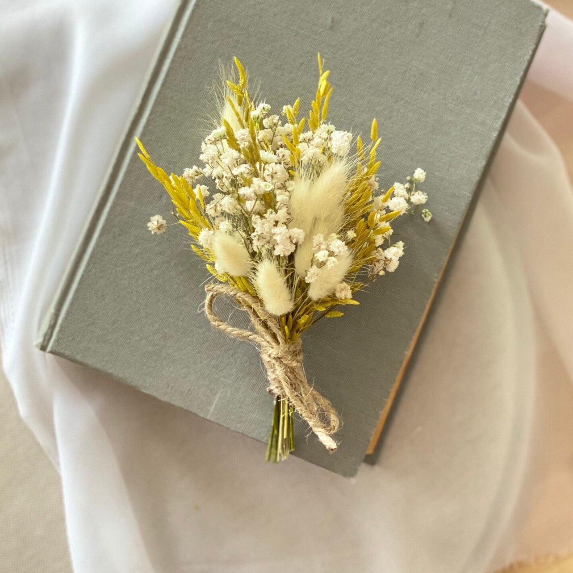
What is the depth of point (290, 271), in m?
0.486
